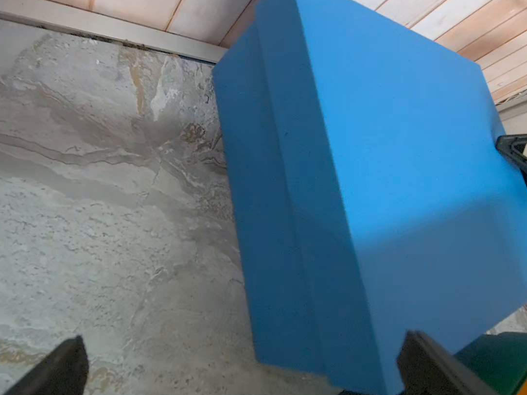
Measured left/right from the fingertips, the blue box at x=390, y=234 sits 3.6 inches to the right.
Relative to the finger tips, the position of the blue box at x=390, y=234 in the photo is higher.
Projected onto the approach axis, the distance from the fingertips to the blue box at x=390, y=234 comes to 4.0 inches.
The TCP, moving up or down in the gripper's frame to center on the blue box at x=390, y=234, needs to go 1.7 inches down.
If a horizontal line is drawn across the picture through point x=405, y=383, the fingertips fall above it.
